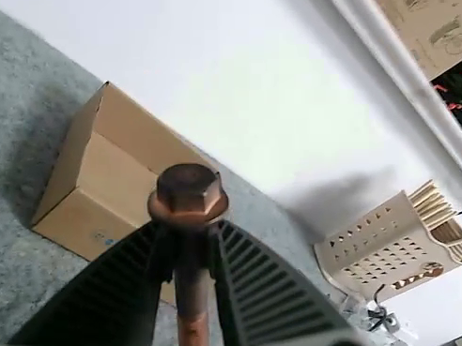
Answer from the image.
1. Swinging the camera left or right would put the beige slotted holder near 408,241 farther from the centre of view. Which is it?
Left.
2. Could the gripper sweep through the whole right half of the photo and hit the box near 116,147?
No.
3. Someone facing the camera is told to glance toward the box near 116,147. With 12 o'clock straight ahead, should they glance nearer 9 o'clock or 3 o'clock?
3 o'clock.
